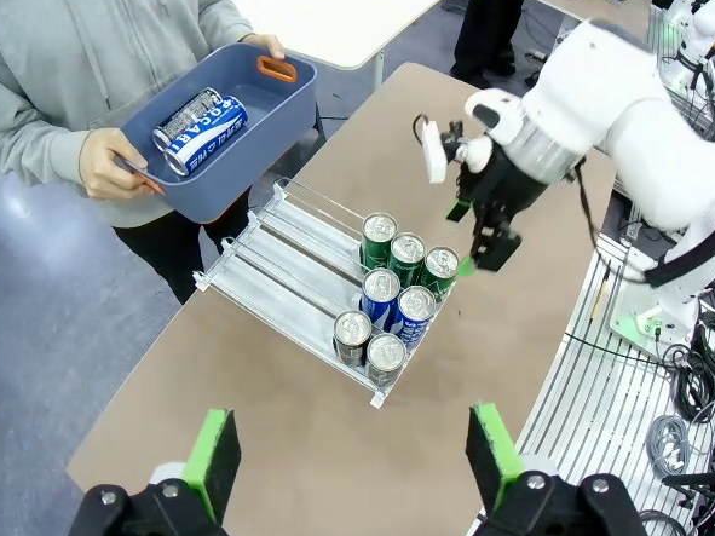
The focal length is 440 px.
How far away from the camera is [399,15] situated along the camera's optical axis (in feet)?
3.821

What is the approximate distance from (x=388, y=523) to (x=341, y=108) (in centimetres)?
208.0

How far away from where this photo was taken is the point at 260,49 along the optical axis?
615 mm

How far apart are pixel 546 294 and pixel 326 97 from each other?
189.5cm

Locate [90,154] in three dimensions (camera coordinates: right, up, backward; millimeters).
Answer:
(-345, 149, -478)

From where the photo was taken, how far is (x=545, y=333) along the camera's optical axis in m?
0.712

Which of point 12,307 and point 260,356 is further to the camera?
point 12,307

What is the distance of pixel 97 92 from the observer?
1.720 feet

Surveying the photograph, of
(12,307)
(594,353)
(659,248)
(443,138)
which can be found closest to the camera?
(443,138)

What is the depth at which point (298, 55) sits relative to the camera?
1073 mm

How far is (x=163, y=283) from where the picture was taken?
67.91 inches

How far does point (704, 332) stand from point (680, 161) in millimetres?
772

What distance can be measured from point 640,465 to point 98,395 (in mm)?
1811

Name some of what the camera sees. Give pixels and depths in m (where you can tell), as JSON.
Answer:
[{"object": "dispenser", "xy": [286, 246], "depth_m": 0.771}, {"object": "blue bin", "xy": [275, 101]}]

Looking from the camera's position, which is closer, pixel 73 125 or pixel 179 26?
pixel 73 125

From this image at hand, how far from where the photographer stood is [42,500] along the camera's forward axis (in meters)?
1.243

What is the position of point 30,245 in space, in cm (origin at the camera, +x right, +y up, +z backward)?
(-167.9, 13.0, -179.6)

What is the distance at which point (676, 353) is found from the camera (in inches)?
31.77
